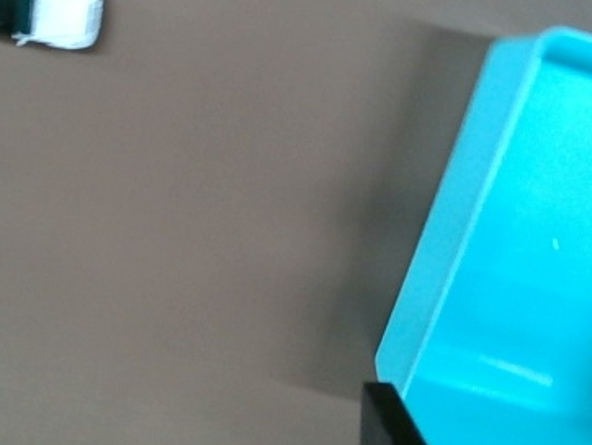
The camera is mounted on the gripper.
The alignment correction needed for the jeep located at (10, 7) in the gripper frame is 139 millimeters left and 138 millimeters up.
